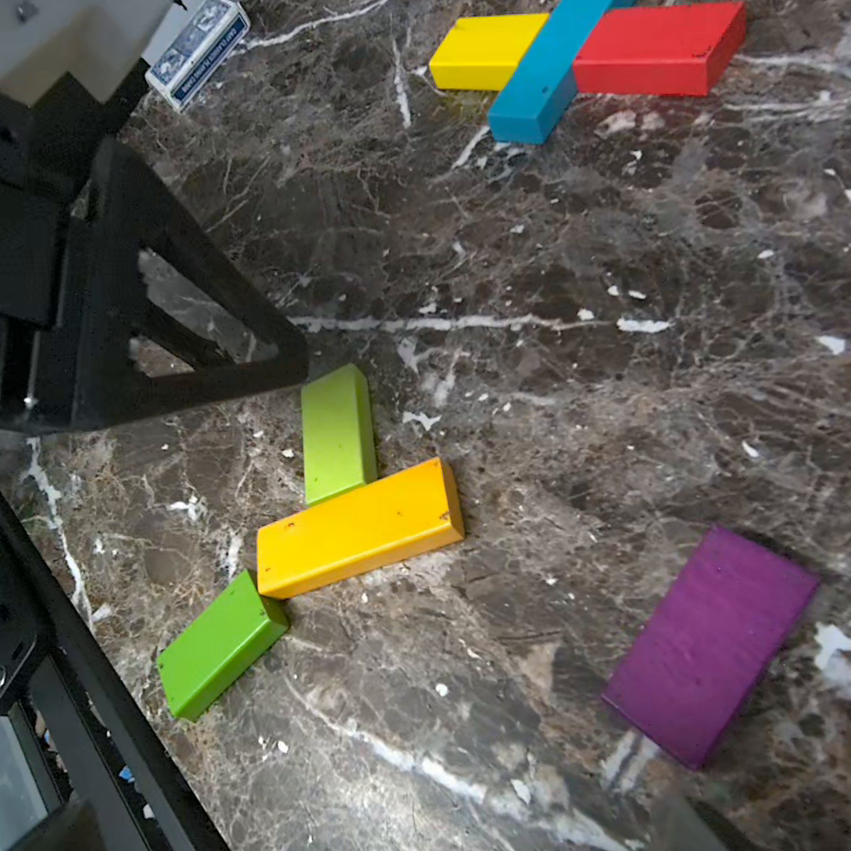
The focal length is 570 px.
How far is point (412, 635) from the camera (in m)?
0.220
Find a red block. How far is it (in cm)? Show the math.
Pixel: (660, 52)
Opposite edges: (581, 49), (737, 49)
Apparent size = 737 - 581 = 156 px
Physical size ≈ 6.3 cm
Distance from the camera = focal length · physical size / apparent size = 570 · 6.3 / 156 = 23.0 cm
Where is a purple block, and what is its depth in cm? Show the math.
Pixel: (733, 603)
Opposite edges: (647, 735), (768, 551)
Apparent size = √((768 - 647)² + (735 - 551)²) = 220 px
Physical size ≈ 5.8 cm
Distance from the camera = focal length · physical size / apparent size = 570 · 5.8 / 220 = 15.0 cm
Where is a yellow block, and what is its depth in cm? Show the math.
Pixel: (398, 518)
Opposite edges: (342, 494), (368, 570)
Apparent size = √((368 - 342)² + (570 - 494)²) = 80 px
Physical size ≈ 3.2 cm
Distance from the camera = focal length · physical size / apparent size = 570 · 3.2 / 80 = 22.8 cm
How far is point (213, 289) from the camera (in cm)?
16.9
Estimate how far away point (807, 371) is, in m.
0.183
